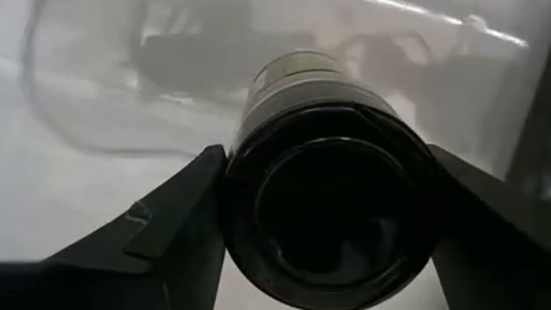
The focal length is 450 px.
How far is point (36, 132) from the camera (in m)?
0.259
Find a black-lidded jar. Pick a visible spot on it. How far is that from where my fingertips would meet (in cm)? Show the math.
Where the fingertips would meet: pixel (332, 171), depth ≈ 10.9 cm
Black-lidded jar: pixel (330, 194), depth ≈ 9.3 cm
Ahead = object depth - fingertip depth = 9.3 - 10.9 = -1.6 cm
Right of the fingertips ≈ -0.2 cm
Down from the fingertips ≈ 0.2 cm
Total distance = √(ahead² + right² + down²) = √((-1.6)² + (-0.2)² + 0.2²) = 1.6 cm
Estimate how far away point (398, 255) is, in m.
0.095
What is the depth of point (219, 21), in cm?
26.1
